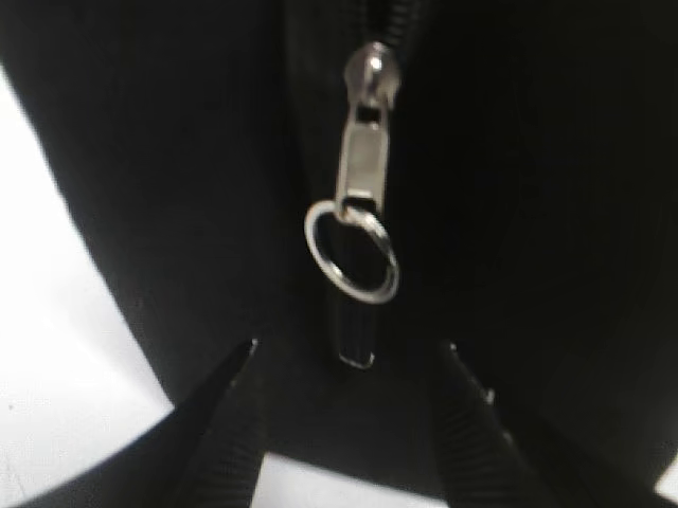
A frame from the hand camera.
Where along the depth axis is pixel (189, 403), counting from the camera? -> 8.9 cm
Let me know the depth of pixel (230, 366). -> 10.1 cm
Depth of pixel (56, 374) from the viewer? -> 21.0 cm
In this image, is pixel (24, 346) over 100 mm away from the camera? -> yep
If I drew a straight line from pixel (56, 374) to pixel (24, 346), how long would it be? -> 2.1 cm
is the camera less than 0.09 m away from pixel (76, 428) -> nope
